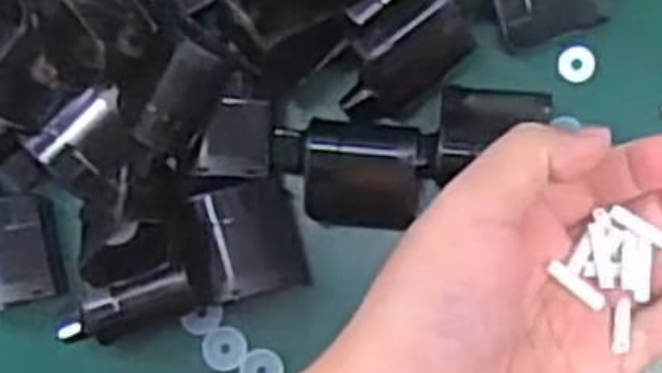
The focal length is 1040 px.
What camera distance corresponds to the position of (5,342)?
423 mm

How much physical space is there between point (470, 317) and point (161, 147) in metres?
0.147

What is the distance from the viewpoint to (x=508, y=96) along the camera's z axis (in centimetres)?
40.1

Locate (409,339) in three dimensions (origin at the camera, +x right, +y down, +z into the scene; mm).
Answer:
(23, 44, 298)

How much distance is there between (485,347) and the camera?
303mm

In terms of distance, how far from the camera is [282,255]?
41.1 cm

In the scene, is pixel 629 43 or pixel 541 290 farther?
pixel 629 43

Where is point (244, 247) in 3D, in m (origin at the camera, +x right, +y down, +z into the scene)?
(-0.034, 0.024, 0.409)

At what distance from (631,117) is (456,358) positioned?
14.8 cm

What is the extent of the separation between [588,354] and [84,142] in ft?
0.681

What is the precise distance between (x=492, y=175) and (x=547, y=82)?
0.100 metres

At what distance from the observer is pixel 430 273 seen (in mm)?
302

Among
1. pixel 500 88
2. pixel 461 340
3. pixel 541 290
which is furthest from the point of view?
pixel 500 88

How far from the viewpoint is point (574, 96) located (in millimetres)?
401

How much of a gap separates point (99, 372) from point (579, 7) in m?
0.234

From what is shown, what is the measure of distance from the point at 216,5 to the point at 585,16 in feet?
0.469

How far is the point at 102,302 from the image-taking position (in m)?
0.398

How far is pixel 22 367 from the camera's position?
420 mm

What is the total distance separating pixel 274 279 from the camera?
0.409 metres

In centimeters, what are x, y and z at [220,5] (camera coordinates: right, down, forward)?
(-4.3, -7.0, 41.3)

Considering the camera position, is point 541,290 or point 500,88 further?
point 500,88

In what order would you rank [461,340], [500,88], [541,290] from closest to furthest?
1. [461,340]
2. [541,290]
3. [500,88]

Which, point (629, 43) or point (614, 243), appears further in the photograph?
point (629, 43)
